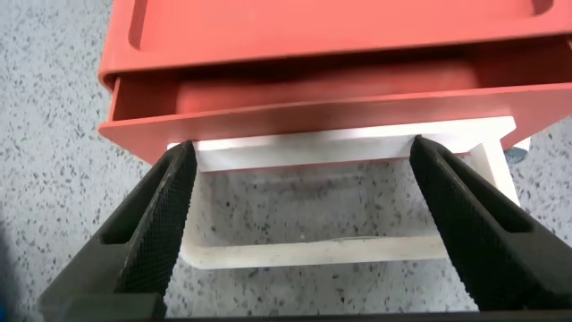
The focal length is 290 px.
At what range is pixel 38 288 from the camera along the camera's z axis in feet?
0.553

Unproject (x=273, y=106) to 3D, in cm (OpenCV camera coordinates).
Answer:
(-0.3, -1.9, 10.2)

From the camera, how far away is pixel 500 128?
0.376 feet

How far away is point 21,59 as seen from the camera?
0.235 meters

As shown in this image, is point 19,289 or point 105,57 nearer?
point 105,57

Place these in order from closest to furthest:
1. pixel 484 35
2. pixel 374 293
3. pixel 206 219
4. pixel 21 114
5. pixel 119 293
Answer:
pixel 119 293, pixel 484 35, pixel 374 293, pixel 206 219, pixel 21 114

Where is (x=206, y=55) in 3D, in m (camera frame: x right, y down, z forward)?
(-0.029, -0.042, 0.115)

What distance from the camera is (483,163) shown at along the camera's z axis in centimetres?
12.5

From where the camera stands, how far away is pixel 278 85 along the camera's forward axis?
0.487 feet

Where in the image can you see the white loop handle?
(331, 250)

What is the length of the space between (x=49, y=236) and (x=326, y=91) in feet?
0.624

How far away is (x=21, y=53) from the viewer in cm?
23.7

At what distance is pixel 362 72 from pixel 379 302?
0.391 ft

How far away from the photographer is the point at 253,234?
0.169 metres

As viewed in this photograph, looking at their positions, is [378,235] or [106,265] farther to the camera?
[378,235]

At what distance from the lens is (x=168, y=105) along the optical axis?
148 mm

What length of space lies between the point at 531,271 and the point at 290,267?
0.375 ft

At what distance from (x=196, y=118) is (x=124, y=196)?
0.112 m
